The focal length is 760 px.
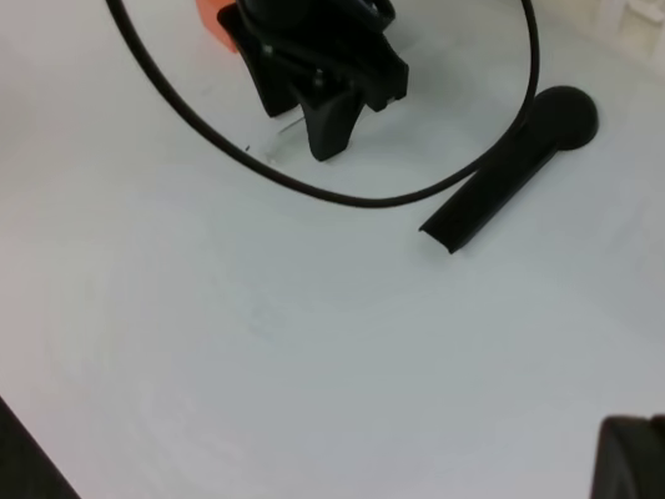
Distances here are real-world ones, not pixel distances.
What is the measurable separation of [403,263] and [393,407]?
0.08 metres

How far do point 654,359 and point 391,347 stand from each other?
0.13 meters

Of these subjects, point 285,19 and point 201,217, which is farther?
point 201,217

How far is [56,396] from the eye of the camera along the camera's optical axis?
1.263 ft

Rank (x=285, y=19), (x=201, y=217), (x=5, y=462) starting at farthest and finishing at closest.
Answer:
1. (x=5, y=462)
2. (x=201, y=217)
3. (x=285, y=19)

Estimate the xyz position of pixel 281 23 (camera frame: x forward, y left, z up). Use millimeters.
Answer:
(351, 23, 103)

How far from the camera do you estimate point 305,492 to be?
35.7 centimetres

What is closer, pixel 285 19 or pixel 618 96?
pixel 285 19

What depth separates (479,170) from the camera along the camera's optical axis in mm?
421

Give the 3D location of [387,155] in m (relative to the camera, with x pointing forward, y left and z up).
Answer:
(0.439, -0.032, 0.054)

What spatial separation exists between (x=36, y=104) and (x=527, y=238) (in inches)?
11.85

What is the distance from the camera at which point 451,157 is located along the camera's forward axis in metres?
0.44

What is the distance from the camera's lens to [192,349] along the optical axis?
0.39m

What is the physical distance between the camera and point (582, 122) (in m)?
0.43

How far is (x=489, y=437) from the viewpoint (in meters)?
0.36

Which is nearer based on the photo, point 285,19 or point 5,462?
point 285,19

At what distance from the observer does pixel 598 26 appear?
0.46 m

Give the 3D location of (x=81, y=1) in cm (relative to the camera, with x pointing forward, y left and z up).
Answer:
(50.5, 16.3, 16.1)

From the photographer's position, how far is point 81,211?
1.420 feet

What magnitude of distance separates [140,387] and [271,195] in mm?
127

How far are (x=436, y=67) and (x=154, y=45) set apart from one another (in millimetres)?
177

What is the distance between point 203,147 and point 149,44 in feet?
0.29

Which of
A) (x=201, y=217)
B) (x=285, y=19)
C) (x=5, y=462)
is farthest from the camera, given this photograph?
(x=5, y=462)
